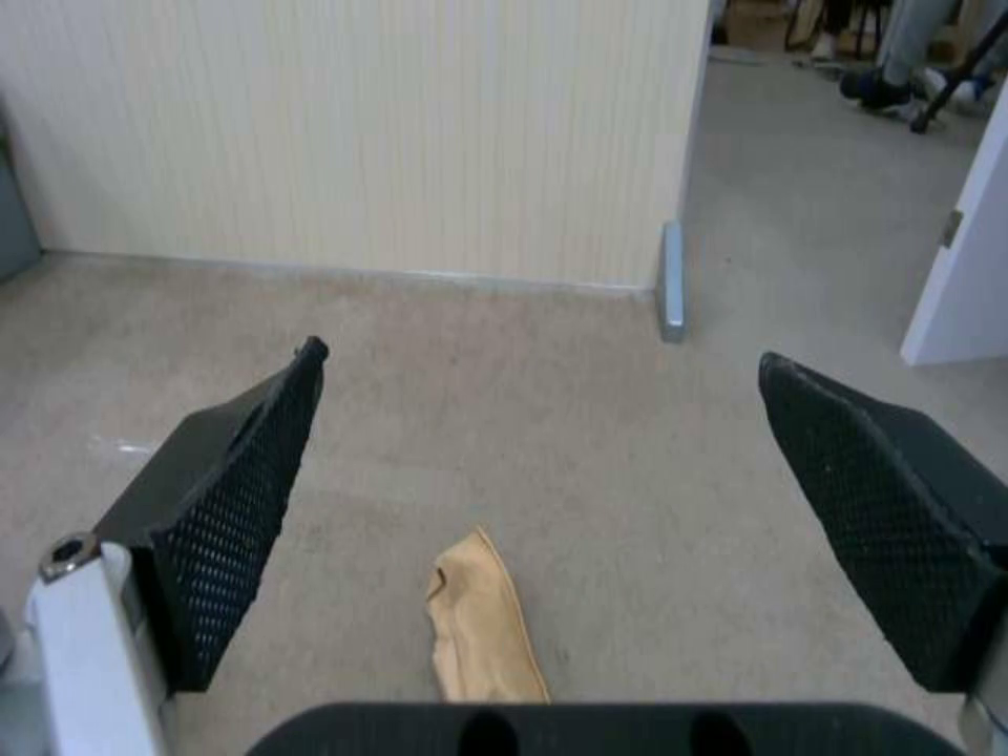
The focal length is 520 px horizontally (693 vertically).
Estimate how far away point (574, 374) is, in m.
0.81
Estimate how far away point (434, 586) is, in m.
0.52
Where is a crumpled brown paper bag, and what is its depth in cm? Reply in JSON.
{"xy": [480, 622], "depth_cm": 45.4}
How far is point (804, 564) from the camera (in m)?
0.57
